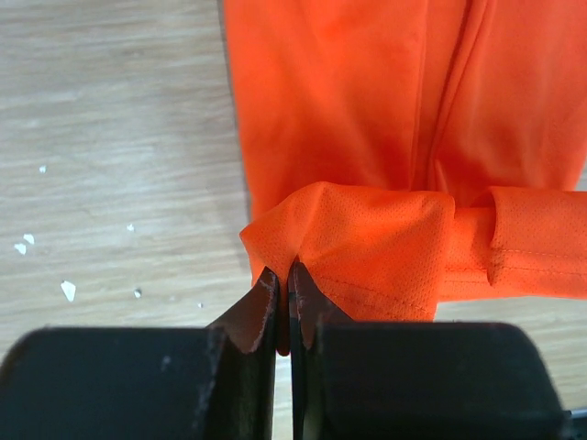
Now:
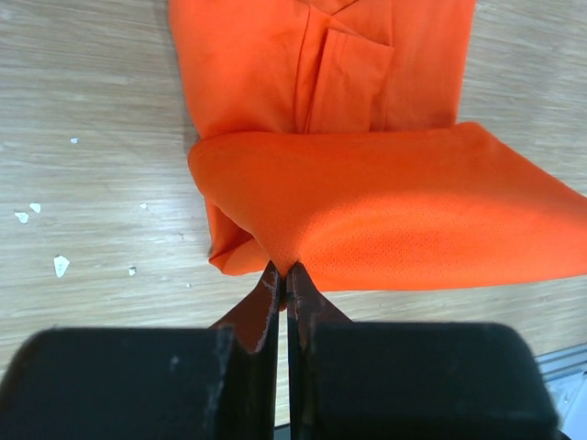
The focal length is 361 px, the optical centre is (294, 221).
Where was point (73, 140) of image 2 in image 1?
[42, 169]
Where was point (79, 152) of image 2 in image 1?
[51, 181]
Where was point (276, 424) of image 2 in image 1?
moved
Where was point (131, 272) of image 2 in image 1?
[137, 294]
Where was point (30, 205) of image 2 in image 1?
[24, 237]
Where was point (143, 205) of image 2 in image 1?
[130, 227]
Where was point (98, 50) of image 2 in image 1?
[35, 68]
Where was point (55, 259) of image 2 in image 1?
[62, 285]
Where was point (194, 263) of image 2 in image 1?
[201, 283]
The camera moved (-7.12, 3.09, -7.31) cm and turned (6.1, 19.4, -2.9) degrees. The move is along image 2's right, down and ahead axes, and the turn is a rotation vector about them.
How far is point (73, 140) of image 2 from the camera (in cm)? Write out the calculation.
Match in image 1: (42, 169)
Lens distortion: small
Corrected for the turn = (42, 169) rotated by (-6.1, -19.4, 2.9) degrees = (-198, 174)
Shift in x = -198 - 73 = -271 px
Pixels from centre = -198 - 294 = -492 px
Depth = (focal length × move right - pixels from centre × move ahead) / shift = (361 × (-7.12) - (-492) × (-7.31)) / (-271) = (-2570.32 - 3596.52) / (-271) = -6166.84 / (-271) = 22.8 cm
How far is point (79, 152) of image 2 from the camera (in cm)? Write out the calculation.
Match in image 1: (51, 181)
Lens distortion: small
Corrected for the turn = (51, 181) rotated by (-6.1, -19.4, 2.9) degrees = (-184, 191)
Shift in x = -184 - 79 = -263 px
Pixels from centre = -184 - 294 = -478 px
Depth = (focal length × move right - pixels from centre × move ahead) / shift = (361 × (-7.12) - (-478) × (-7.31)) / (-263) = (-2570.32 - 3494.18) / (-263) = -6064.5 / (-263) = 23.1 cm
